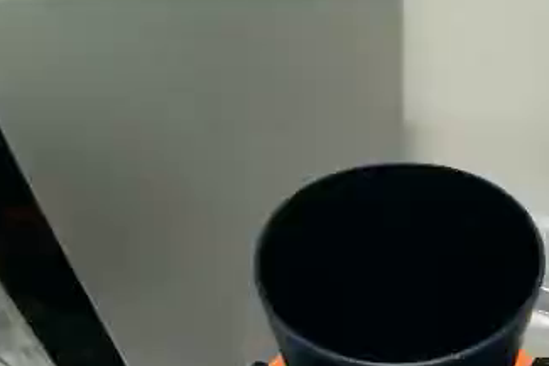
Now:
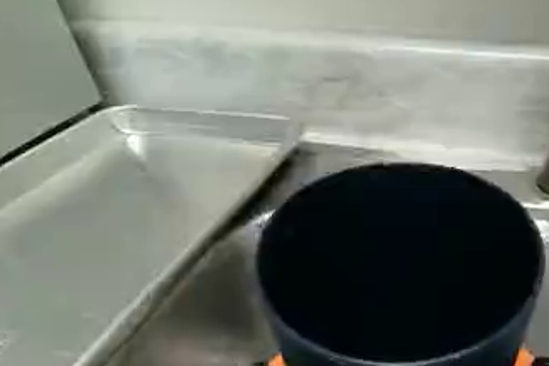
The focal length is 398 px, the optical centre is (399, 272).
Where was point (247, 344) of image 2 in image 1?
out of view
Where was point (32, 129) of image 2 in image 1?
hidden
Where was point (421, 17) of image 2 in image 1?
out of view
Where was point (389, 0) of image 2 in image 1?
out of view
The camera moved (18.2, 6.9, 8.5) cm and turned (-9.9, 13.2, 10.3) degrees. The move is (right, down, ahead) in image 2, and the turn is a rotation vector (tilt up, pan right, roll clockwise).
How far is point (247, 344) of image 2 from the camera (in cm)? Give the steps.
In image 1: out of view, so can't triangulate
Depth ≈ 31.4 cm
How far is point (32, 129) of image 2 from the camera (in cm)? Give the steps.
In image 1: hidden, so can't triangulate
Depth ≈ 34.6 cm
